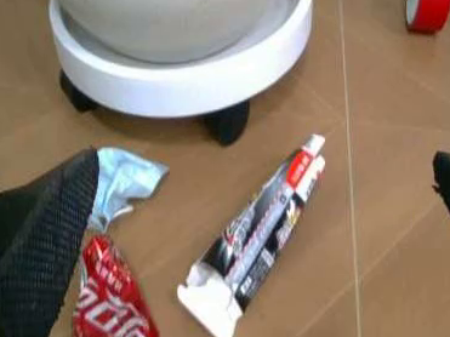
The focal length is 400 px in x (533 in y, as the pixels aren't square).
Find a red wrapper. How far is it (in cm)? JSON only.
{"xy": [117, 310], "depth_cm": 38.5}
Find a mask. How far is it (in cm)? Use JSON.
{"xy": [123, 186], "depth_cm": 48.4}
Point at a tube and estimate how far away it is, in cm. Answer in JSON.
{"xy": [258, 235], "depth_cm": 43.4}
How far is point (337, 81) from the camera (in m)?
0.630
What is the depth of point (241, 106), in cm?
54.4
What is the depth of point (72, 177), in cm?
9.2
